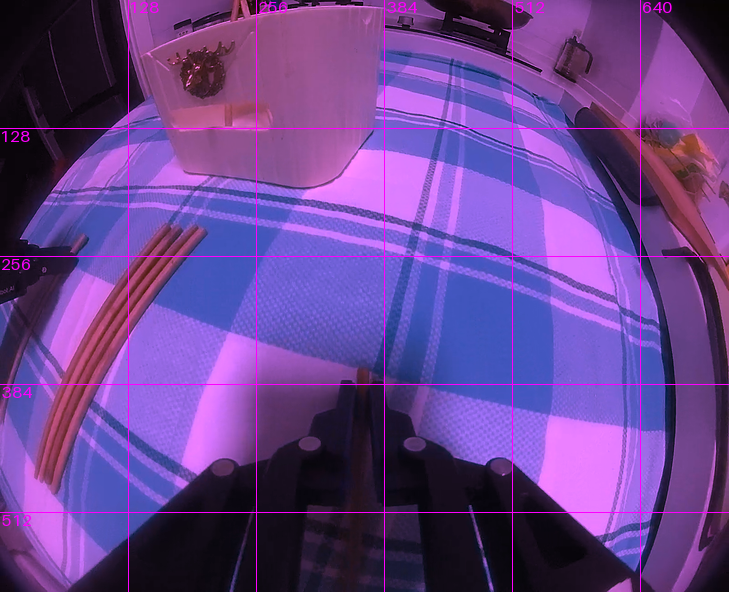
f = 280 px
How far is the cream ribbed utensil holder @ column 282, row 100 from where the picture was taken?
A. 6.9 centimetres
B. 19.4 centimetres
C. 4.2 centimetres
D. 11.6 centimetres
D
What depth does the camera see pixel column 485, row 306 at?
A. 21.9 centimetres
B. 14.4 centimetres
B
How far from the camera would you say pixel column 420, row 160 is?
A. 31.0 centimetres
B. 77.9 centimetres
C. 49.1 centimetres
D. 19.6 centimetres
D
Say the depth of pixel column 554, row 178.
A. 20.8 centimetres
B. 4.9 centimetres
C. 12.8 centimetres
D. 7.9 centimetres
A
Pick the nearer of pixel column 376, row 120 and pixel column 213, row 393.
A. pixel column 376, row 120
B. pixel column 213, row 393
B
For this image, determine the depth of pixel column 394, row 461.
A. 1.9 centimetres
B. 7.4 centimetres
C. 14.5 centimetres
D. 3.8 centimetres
B
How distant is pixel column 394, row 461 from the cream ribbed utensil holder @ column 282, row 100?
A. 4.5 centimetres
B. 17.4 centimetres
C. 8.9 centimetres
B
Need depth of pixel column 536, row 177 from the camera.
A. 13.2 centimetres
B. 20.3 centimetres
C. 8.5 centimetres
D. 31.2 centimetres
B
